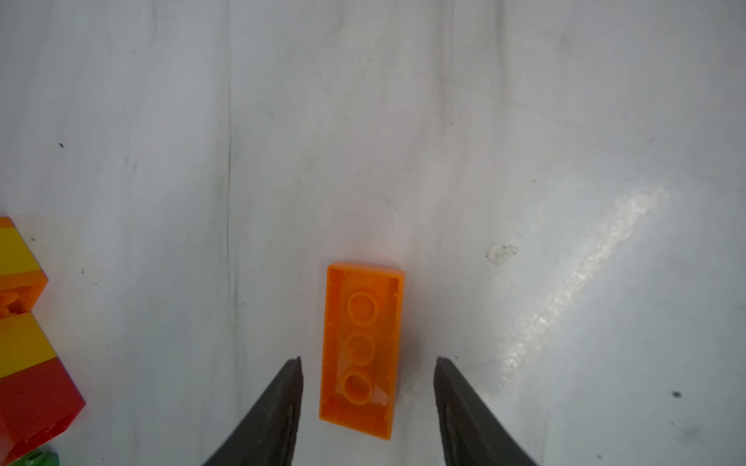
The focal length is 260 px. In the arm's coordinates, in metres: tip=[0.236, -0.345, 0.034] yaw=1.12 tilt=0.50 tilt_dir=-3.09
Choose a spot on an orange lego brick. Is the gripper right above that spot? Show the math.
Orange lego brick: at (363, 288)
Going straight down, the gripper lands at: (377, 358)
Offset right in the picture ≈ -0.006 m
Offset up in the picture ≈ 0.026 m
Picture right, in the arm's axes = (cos(yaw), sin(yaw)) = (cos(1.12), sin(1.12)) = (0.436, 0.900)
Picture up, in the arm's axes = (-sin(yaw), cos(yaw)) = (-0.900, 0.436)
Move = offset right * picture right + offset up * picture up = -0.006 * (0.436, 0.900) + 0.026 * (-0.900, 0.436) = (-0.026, 0.006) m
New position = tip + move = (0.236, -0.345) + (-0.026, 0.006) = (0.210, -0.339) m
Distance to move = sqrt((-0.026)^2 + 0.006^2) = 0.027 m
Lined up (within 0.02 m)? 0.027 >= 0.02, so no
